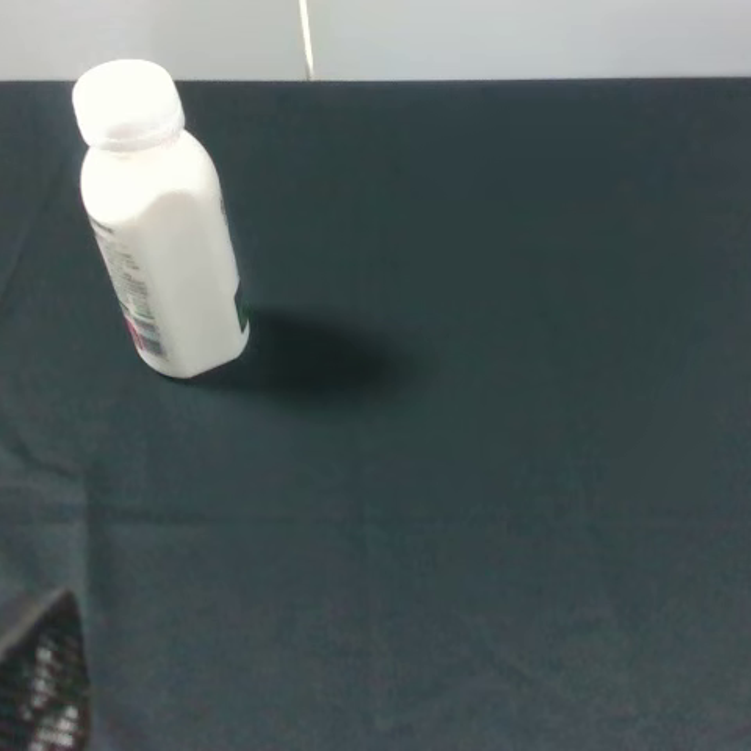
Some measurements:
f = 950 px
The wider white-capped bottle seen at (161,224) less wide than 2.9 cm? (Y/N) N
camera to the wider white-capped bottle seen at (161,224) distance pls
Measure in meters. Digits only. 0.410
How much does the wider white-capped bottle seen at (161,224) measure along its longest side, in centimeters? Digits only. 15.5
